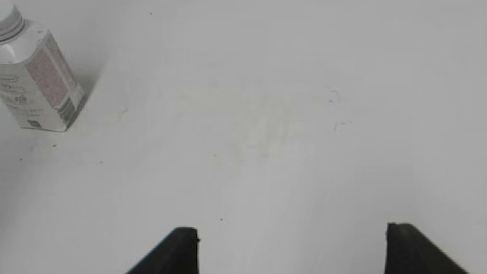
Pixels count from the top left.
**Question:** If a horizontal line sweeps up the photo from its bottom edge, which would it touch first, the bottle at (41,93) or the white ribbed cap at (11,18)?
**Answer:** The bottle

**Question:** If the bottle at (41,93) switched sides relative to the gripper, would it end up on the camera's right?
**Answer:** Yes

**Question:** To place a caption next to the white ribbed cap at (11,18) outside the gap between the white ribbed cap at (11,18) and the gripper, should it sit to the right or left of the white ribbed cap at (11,18)?
**Answer:** Left

**Question:** In pixel coordinates with the origin at the top-left and y increasing downward, which has the larger y value: the bottle at (41,93) or the white ribbed cap at (11,18)?
**Answer:** The bottle

